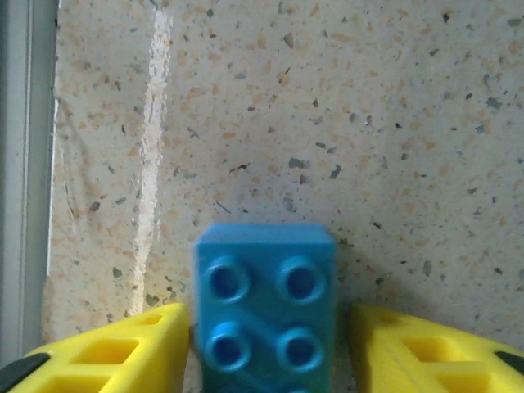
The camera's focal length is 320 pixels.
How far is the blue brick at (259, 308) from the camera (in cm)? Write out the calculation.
True size: about 3.1 cm
Edges: (197, 308), (334, 308)
Size in the image = 334 - 197 = 137 px
Distance from the camera = focal length * true size / size in the image = 320 * 3.1 / 137 = 7.2 cm
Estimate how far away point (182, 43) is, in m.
0.084
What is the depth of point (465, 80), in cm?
8.3
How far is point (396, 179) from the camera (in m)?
0.087
